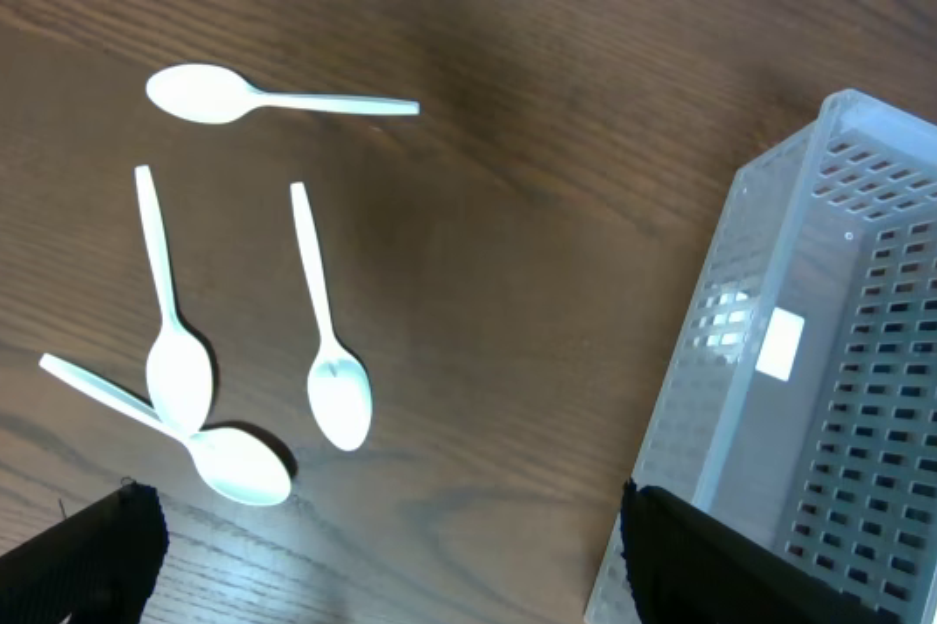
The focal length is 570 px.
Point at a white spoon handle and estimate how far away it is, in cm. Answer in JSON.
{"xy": [144, 182], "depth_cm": 35.3}
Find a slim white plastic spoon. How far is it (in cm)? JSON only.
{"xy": [338, 385], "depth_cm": 34.7}
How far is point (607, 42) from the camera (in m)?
0.392
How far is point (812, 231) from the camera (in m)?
0.386
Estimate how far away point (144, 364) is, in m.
0.343
